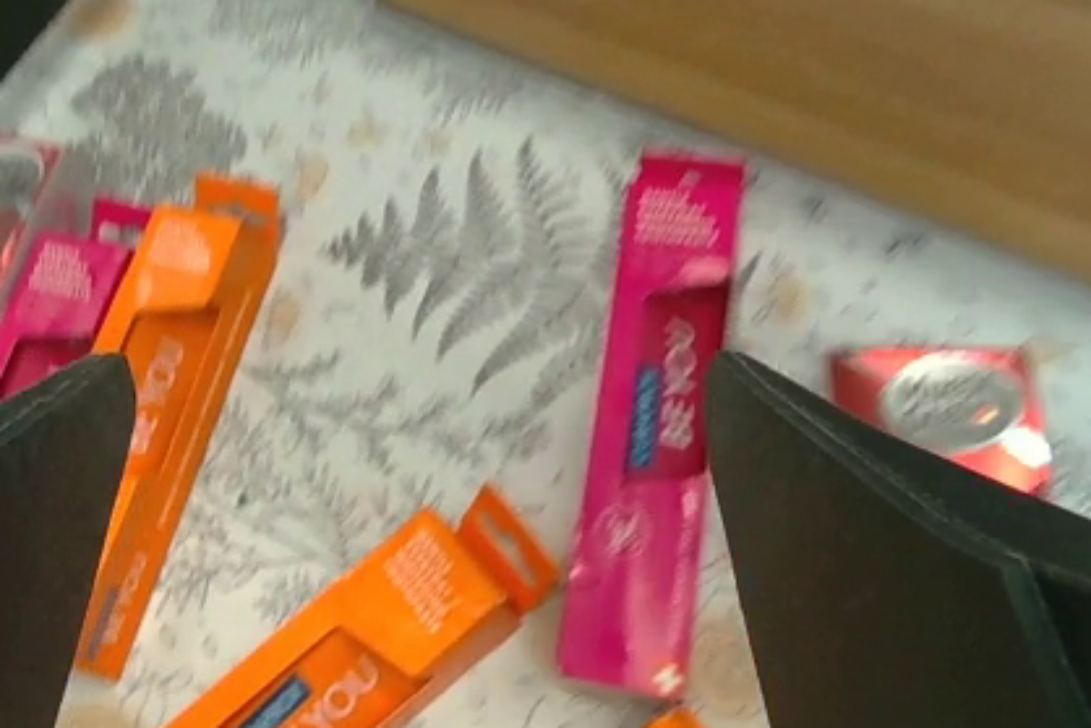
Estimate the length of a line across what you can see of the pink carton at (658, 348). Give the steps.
Physical span: about 17.1 cm
Endpoints: (620, 688), (681, 156)
Span in the image = sqrt((681 - 620)^2 + (688 - 156)^2) = 535 px
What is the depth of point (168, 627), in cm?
34.2
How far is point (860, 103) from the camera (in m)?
0.357
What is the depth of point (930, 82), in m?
0.355
